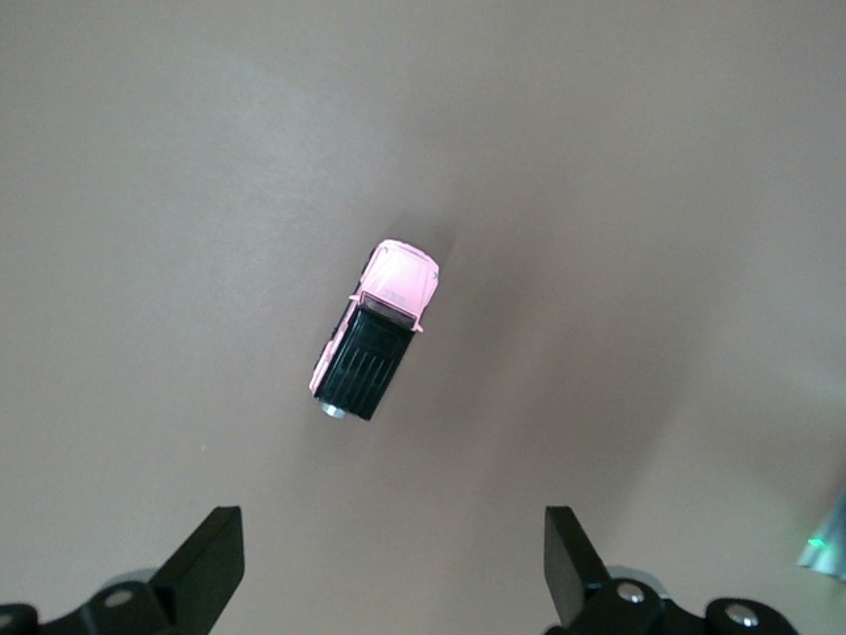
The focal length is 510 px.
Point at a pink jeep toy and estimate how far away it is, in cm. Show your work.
Pixel: (362, 353)
Opposite edges: (334, 416), (417, 250)
Size in the image = sqrt((417 - 334)**2 + (416 - 250)**2) = 186 px
Actual size ~ 13.1 cm
Distance = focal length * actual size / size in the image = 510 * 13.1 / 186 = 35.9 cm
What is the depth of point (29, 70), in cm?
33.1
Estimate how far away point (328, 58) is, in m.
0.356
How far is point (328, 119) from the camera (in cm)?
36.3
